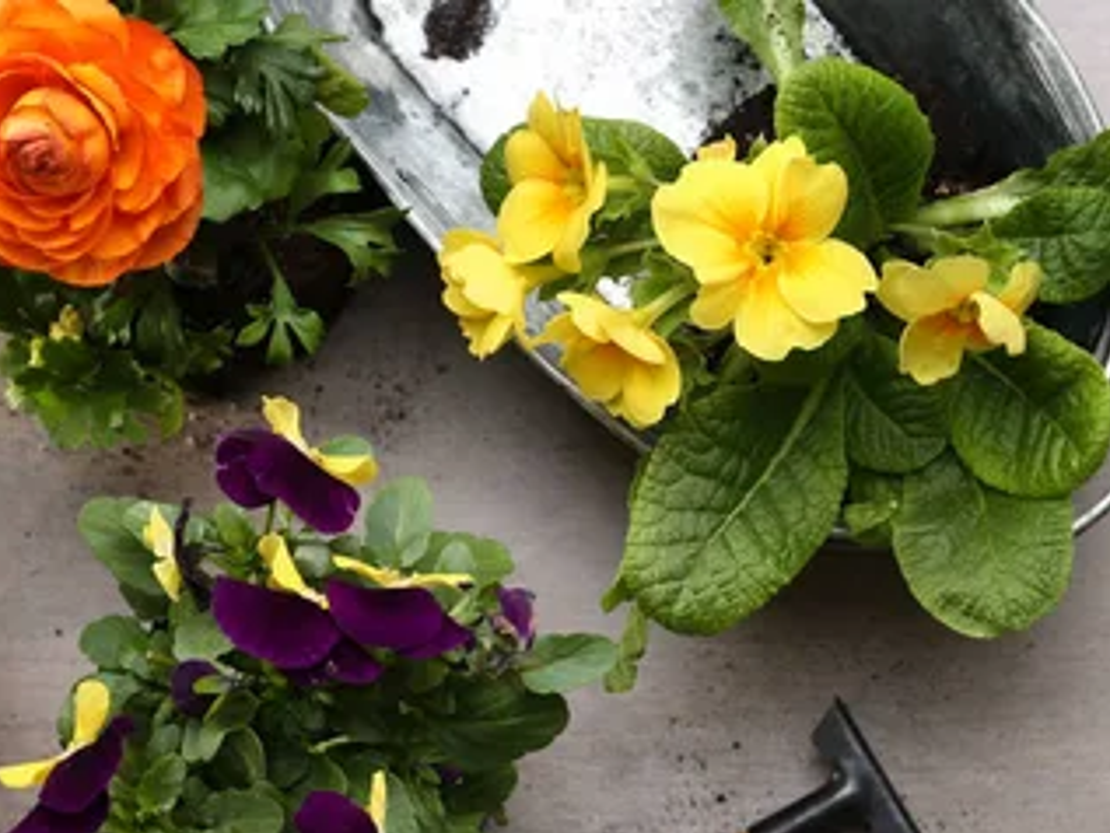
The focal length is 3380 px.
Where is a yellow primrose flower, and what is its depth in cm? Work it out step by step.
Pixel: (765, 246)
Edge pixels: (698, 162), (831, 334)
Apparent size = sqrt((831 - 698)**2 + (334 - 162)**2) = 217 px
Actual size ~ 4.1 cm
Distance from the camera = focal length * actual size / apparent size = 3380 * 4.1 / 217 = 63.9 cm
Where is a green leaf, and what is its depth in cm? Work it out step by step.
Pixel: (733, 505)
Edge pixels: (653, 617), (824, 386)
Apparent size = sqrt((824 - 653)**2 + (617 - 386)**2) = 287 px
Actual size ~ 5.9 cm
Distance from the camera = focal length * actual size / apparent size = 3380 * 5.9 / 287 = 69.5 cm
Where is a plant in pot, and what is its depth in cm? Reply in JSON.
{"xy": [299, 722], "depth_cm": 64.7}
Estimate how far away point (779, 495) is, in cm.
69.4
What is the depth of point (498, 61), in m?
0.738
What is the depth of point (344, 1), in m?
0.732
